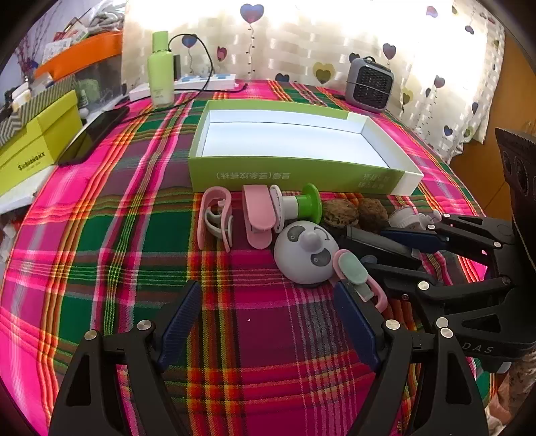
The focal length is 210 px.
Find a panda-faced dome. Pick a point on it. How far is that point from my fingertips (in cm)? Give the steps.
Where the fingertips would meet: pixel (267, 282), depth ≈ 13.1 cm
Panda-faced dome: pixel (306, 252), depth ≈ 12.3 cm
Forward = object depth - fingertip depth = 12.3 - 13.1 = -0.8 cm
Right of the fingertips ≈ 2.3 cm
Down from the fingertips ≈ -2.0 cm
Total distance = √(forward² + right² + down²) = √((-0.8)² + 2.3² + (-2.0)²) = 3.2 cm
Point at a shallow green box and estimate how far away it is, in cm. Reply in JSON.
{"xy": [294, 174], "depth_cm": 16.3}
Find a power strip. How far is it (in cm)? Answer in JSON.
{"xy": [201, 81], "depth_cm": 34.1}
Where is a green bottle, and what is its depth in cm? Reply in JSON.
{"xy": [160, 70], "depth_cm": 23.8}
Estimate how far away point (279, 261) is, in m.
0.129
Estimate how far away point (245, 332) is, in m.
0.106
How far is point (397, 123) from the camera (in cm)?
40.7
